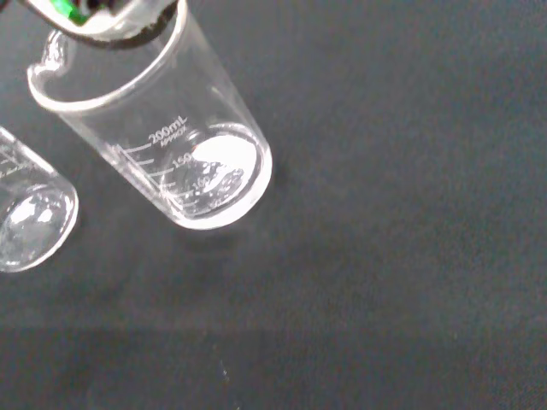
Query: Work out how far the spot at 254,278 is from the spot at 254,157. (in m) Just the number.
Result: 0.055
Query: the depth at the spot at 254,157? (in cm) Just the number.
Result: 23.9
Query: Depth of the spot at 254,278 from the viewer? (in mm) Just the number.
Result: 231
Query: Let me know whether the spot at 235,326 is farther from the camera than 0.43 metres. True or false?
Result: False.
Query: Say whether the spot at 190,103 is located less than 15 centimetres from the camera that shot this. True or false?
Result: False.
